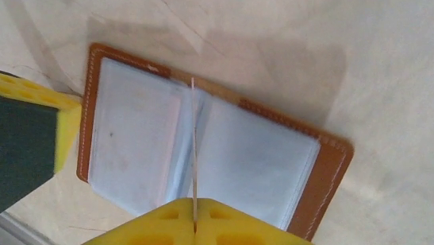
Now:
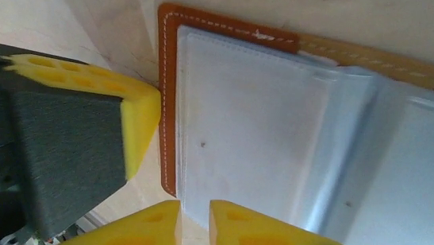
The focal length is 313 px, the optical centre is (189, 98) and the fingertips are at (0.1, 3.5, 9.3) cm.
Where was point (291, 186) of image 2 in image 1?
[162, 161]
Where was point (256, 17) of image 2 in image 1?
[150, 57]
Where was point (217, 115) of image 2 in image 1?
[122, 114]
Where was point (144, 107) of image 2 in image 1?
[72, 116]
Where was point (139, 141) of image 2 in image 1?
[66, 142]
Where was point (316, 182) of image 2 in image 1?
[176, 156]
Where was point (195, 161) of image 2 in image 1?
[105, 147]
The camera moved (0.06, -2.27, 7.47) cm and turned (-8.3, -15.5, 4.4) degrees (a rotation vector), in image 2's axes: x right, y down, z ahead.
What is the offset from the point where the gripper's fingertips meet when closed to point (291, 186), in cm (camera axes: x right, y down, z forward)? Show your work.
Same point in image 1: (162, 161)
Lens distortion: small
Without the rotation = (162, 161) rotated by (8.3, 15.5, -4.4) degrees = (250, 114)
Shift in y = 114 − 186 = -72 px
Pixels from centre = 114 − 98 = 16 px
Depth = (focal length × move down − pixels from centre × move ahead) ÷ shift = (313 × (-2.27) − 16 × 7.47) ÷ (-72) = (-710.51 − 119.52) ÷ (-72) = -830.03 ÷ (-72) = 11.5 cm
Right of the camera = (x − centre x) × depth ÷ focal length = (291 − 189) × 11.5 ÷ 313 = 3.7 cm
Down from the camera = (y − centre y) × depth ÷ focal length = (186 − 98) × 11.5 ÷ 313 = 3.2 cm
Offset = (right, down, depth) − fingertips = (3.7, 3.2, 11.5) − (0.1, 3.5, 9.3) = (3.6, -0.3, 2.2) cm
Is that point where the fingertips would close? no
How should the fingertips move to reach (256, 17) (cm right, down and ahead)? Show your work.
Same point in image 1: (150, 57)
Lens distortion: small
Without the rotation = (150, 57) rotated by (8.3, 15.5, -4.4) degrees = (230, 9)
Shift in x = 230 − 256 = -26 px
Pixels from centre = 230 − 189 = 41 px
Depth = (focal length × move right − pixels from centre × move ahead) ÷ shift = (313 × 0.06 − 41 × 7.47) ÷ (-26) = (18.78 − 306.27) ÷ (-26) = -287.49 ÷ (-26) = 11.1 cm
Right of the camera = (x − centre x) × depth ÷ focal length = (256 − 189) × 11.1 ÷ 313 = 2.4 cm
Down from the camera = (y − centre y) × depth ÷ focal length = (17 − 98) × 11.1 ÷ 313 = -2.9 cm
Offset = (right, down, depth) − fingertips = (2.4, -2.9, 11.1) − (0.1, 3.5, 9.3) = (2.3, -6.4, 1.8) cm
Is that point where the fingertips would close? no
